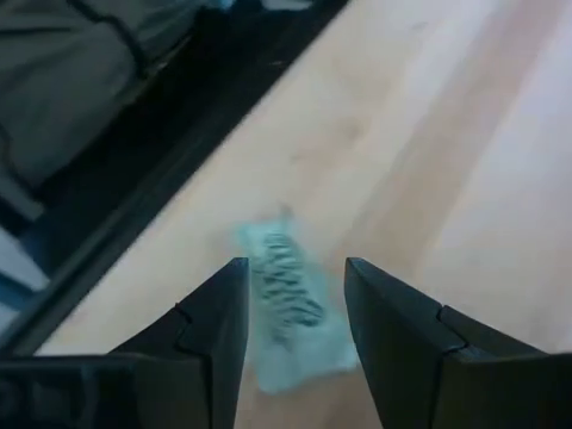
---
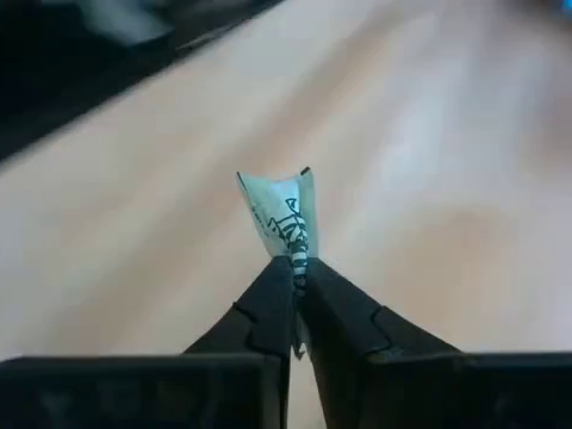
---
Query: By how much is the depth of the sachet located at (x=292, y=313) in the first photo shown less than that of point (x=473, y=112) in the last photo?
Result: 16.9 centimetres.
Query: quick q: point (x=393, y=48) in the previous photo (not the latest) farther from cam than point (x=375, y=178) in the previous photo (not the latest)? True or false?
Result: True.
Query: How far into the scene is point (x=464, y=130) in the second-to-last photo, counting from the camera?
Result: Approx. 15.3 centimetres.
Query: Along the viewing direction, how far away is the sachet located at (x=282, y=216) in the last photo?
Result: Approx. 10.7 centimetres.
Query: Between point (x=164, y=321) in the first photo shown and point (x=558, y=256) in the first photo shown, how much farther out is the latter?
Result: Approx. 5.2 centimetres.
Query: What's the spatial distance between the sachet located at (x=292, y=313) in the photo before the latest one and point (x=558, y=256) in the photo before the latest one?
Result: Approx. 8.3 centimetres.
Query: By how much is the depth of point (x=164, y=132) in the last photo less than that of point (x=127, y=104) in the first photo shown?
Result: 24.5 centimetres.
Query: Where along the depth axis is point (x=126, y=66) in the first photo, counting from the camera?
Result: Approx. 44.3 centimetres.
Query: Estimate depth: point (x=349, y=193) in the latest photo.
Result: Approx. 21.3 centimetres.
